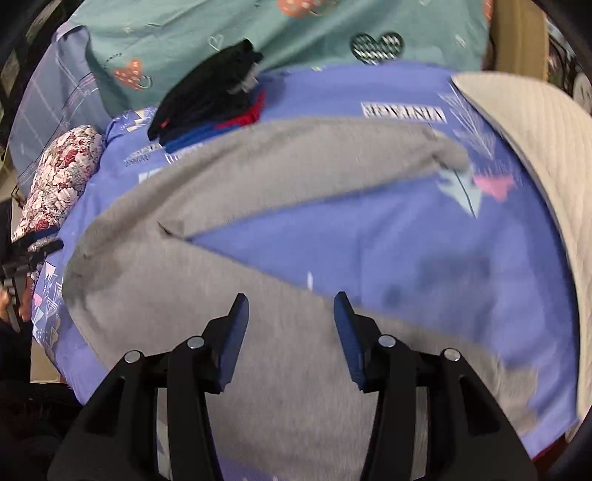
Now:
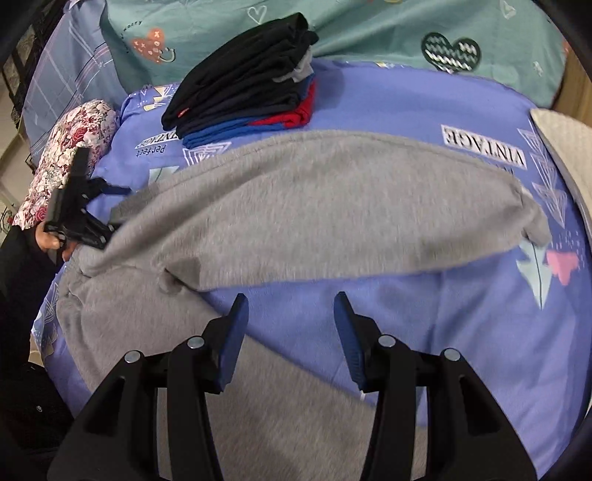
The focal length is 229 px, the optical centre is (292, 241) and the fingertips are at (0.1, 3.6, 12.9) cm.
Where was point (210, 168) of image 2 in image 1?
[188, 160]
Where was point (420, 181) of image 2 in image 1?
[342, 143]
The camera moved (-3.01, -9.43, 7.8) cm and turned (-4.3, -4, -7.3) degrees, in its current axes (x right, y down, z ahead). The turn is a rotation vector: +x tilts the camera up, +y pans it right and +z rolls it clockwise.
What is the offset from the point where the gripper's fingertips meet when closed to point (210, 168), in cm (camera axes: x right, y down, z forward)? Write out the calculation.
In image 1: (188, 160)
Lens distortion: too large to triangulate
Estimated depth ≈ 27.6 cm
Right of the camera ≈ -10.8 cm
Down from the camera ≈ -9.6 cm
From the fingertips = (right, down, depth) − fingertips = (-10.8, -9.6, 27.6) − (0.1, 3.6, 12.9) = (-10.9, -13.2, 14.7) cm
If I closed now, would that point be between the fingertips? no
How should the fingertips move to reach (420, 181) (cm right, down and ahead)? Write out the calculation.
In image 1: (342, 143)
Lens distortion: noticeable, but triangulation still works here
With the camera's turn undone = (342, 143) rotated by (4.3, 4, 7.3) degrees = (375, 128)
Disparity in y = 128 − 181 = -53 px
Pixels from centre = 128 − 241 = -113 px
Depth = (focal length × move down − pixels from centre × move ahead) ÷ disparity = (229 × (-9.43) − (-113) × 7.8) ÷ (-53) = (-2159.47 − (-881.4)) ÷ (-53) = -1278.07 ÷ (-53) = 24.1 cm
Right of the camera ≈ 15.7 cm
Down from the camera ≈ -7.4 cm
From the fingertips = (right, down, depth) − fingertips = (15.7, -7.4, 24.1) − (0.1, 3.6, 12.9) = (15.6, -11.0, 11.2) cm
If I closed now, would that point be between the fingertips? no
